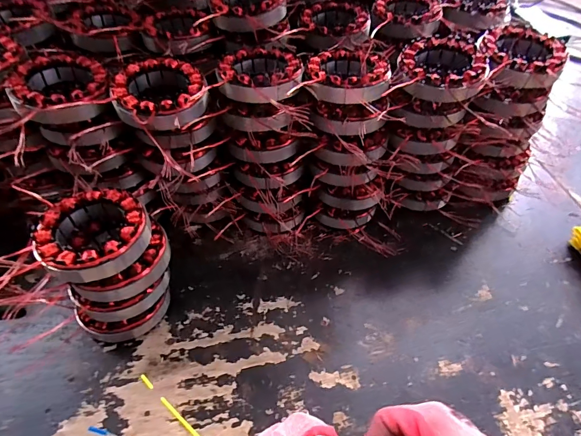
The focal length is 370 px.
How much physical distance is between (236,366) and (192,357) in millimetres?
44

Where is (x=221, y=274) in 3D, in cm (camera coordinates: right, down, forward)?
(-8.0, 6.5, 42.8)

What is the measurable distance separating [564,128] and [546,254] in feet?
0.862

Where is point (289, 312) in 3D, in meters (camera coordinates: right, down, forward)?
(-0.001, 0.101, 0.394)

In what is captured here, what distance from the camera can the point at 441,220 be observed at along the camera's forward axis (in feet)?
1.578

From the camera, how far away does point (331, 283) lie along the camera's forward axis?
419 mm

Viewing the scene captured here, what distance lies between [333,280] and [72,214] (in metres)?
0.269

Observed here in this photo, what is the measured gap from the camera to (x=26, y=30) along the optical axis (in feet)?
1.341

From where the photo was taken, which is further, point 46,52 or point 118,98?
point 46,52

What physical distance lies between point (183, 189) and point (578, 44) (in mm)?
928

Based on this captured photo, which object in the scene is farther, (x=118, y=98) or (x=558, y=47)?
(x=558, y=47)

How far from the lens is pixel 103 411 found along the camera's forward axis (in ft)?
1.064

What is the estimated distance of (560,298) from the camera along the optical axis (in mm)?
405

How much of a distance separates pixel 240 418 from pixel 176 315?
0.125m

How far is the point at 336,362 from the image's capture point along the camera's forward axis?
1.174ft

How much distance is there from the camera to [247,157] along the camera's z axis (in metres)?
0.395

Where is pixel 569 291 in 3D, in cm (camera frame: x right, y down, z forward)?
(31.0, 8.2, 41.1)

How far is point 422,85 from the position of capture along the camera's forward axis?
36.6cm

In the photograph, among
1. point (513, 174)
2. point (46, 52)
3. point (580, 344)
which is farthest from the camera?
point (513, 174)

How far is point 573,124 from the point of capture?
1.953 feet

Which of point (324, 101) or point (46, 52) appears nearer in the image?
point (324, 101)

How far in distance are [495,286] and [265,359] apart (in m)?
0.268

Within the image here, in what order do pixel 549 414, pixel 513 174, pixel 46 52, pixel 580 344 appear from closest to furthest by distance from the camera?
pixel 549 414, pixel 580 344, pixel 46 52, pixel 513 174
